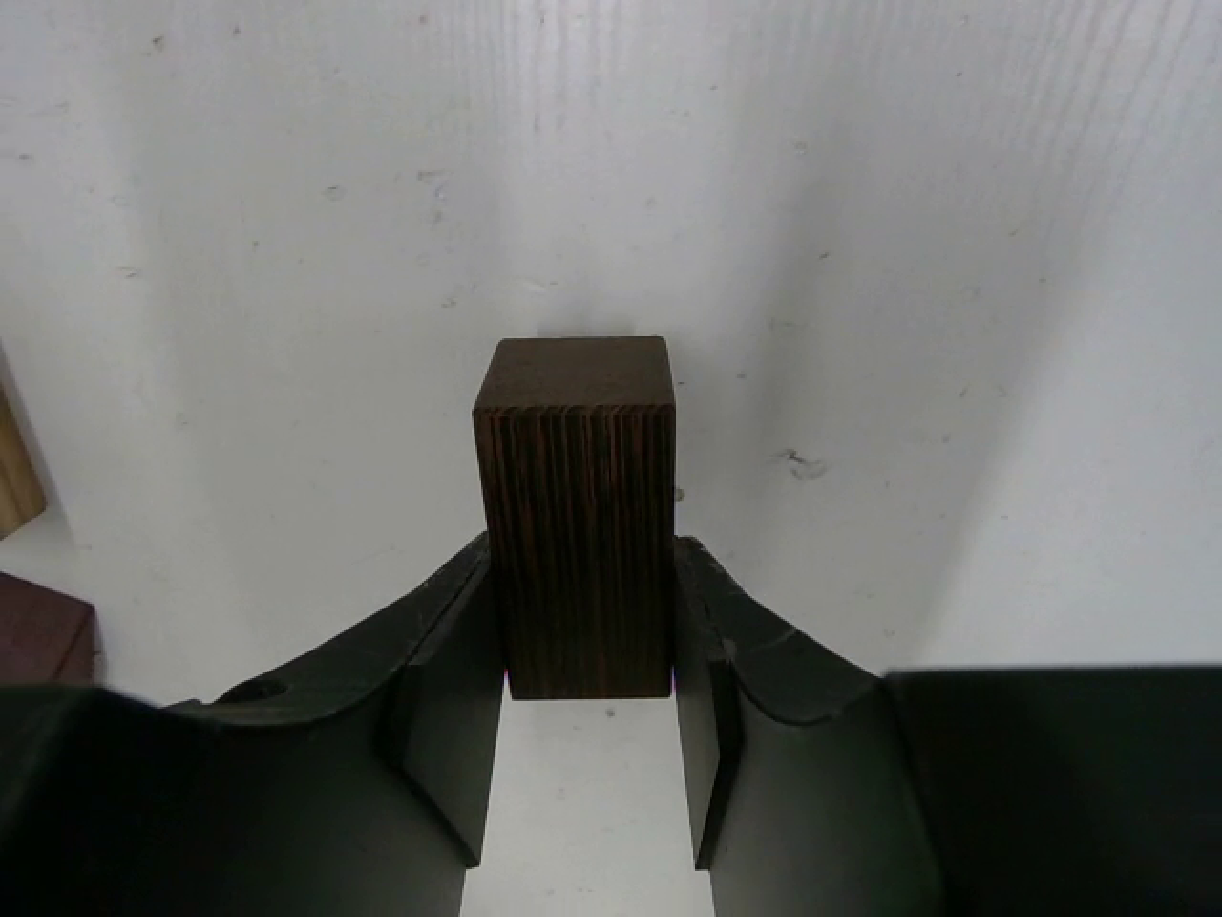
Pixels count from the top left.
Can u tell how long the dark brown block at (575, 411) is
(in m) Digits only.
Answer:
0.064
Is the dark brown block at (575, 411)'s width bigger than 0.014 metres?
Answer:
Yes
